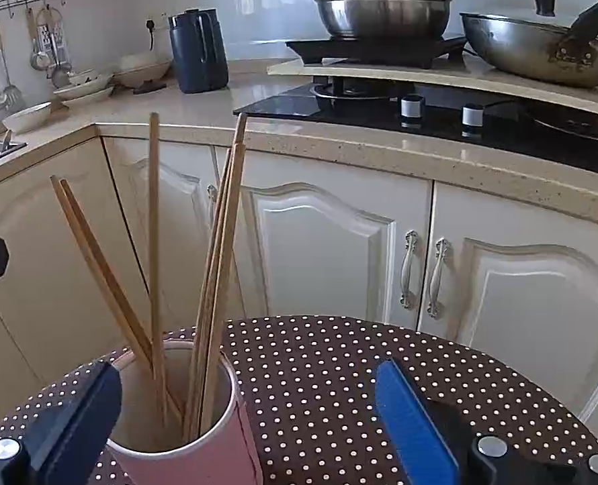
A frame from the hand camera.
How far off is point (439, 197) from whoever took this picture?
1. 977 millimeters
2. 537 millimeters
2
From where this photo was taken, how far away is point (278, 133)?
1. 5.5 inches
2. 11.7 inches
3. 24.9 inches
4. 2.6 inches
3
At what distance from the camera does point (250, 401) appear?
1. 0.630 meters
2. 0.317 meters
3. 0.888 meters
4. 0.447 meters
2
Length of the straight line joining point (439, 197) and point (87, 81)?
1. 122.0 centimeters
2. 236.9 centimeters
1
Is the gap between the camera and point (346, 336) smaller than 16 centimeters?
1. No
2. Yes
1
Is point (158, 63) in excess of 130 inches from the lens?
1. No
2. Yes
1
